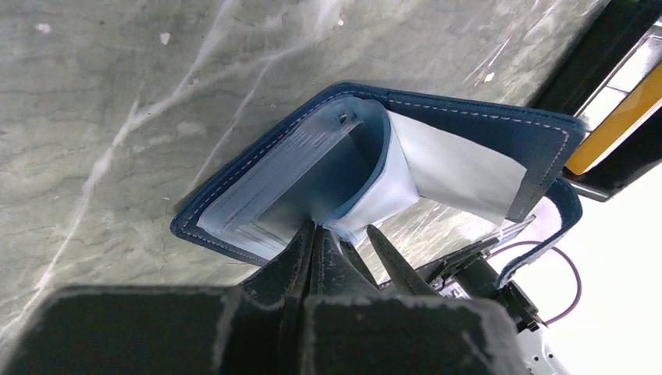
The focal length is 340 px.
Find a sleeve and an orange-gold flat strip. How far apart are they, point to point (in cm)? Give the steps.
Sleeve: pixel (312, 168), depth: about 13.3 cm
Orange-gold flat strip: pixel (617, 121), depth: about 20.7 cm
Gap across the image: about 18.8 cm
Depth gap = 20.7 - 13.3 = 7.4 cm
Distance = sqrt(gap across the image^2 + depth gap^2) = sqrt(18.8^2 + 7.4^2) = 20.2 cm
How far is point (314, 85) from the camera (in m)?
0.119
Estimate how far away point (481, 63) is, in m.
0.168
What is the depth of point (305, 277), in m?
0.086
